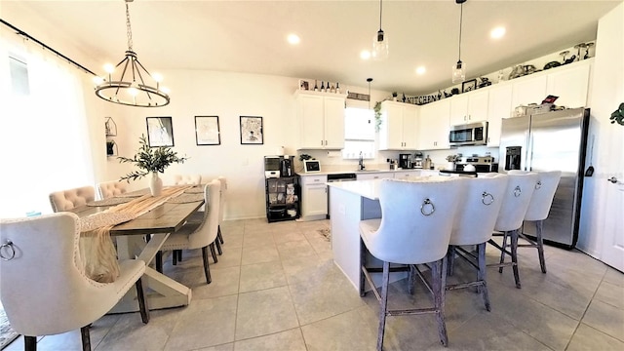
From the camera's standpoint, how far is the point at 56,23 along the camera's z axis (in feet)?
7.97

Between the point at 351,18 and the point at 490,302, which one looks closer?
the point at 490,302

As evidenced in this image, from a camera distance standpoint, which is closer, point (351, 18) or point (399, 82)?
point (351, 18)

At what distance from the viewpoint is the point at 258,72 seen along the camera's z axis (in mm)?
3980

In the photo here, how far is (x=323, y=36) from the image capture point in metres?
2.77

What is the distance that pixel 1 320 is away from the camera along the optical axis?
157cm

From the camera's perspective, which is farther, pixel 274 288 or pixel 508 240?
pixel 508 240

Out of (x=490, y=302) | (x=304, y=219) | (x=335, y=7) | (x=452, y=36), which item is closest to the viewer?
(x=490, y=302)

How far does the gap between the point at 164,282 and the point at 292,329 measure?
111 cm

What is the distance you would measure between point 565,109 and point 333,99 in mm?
3180

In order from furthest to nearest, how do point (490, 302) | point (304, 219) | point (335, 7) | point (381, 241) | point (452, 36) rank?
point (304, 219), point (452, 36), point (335, 7), point (490, 302), point (381, 241)

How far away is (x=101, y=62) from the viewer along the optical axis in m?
3.33

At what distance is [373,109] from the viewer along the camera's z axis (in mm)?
4883

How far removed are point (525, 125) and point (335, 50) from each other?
2810mm

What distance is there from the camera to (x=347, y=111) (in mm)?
4742

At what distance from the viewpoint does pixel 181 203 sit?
6.45 ft

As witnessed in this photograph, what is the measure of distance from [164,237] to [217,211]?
1.64 ft

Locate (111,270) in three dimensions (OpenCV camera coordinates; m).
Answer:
(-1.20, 0.57, 1.29)

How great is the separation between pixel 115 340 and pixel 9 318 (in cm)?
65

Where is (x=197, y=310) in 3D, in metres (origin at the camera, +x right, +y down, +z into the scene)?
(-0.90, 1.07, 1.69)

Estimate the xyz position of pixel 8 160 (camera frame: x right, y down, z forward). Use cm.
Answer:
(-258, -13, 182)

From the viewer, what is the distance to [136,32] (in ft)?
8.71

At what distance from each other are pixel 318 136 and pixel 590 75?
12.1 ft
